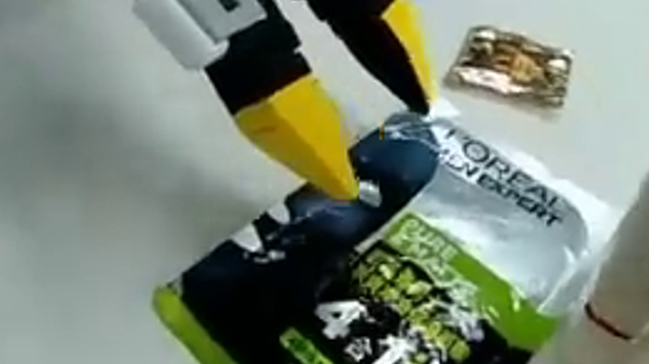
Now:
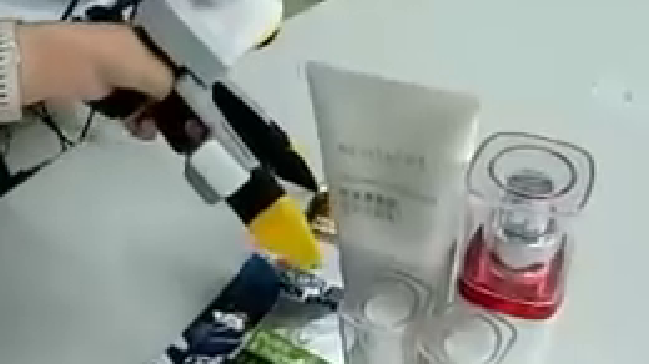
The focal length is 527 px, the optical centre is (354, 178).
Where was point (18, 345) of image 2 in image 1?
[34, 179]
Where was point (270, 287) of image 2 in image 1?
[426, 155]
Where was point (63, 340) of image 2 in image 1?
[99, 181]
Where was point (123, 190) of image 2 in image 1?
out of view
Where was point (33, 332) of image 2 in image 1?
[59, 164]
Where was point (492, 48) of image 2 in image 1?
out of view
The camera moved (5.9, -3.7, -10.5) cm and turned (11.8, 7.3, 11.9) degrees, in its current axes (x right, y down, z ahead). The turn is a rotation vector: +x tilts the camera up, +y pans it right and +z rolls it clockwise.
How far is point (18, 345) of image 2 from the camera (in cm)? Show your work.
In image 1: (34, 179)
Lens distortion: too large to triangulate
Estimated depth ≈ 30.0 cm
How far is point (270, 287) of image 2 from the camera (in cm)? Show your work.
In image 1: (426, 155)
Lens distortion: small
Corrected for the turn = (426, 155) rotated by (-11.8, -7.3, -11.9) degrees = (364, 256)
Parallax in x = 364 - 270 = 94 px
Pixels from centre = 364 - 354 = 10 px
Depth = (focal length × move right - pixels from centre × move ahead) / parallax = (527 × 5.9 - 10 × (-10.5)) / 94 = (3109.3 - (-105)) / 94 = 3214.3 / 94 = 34.2 cm
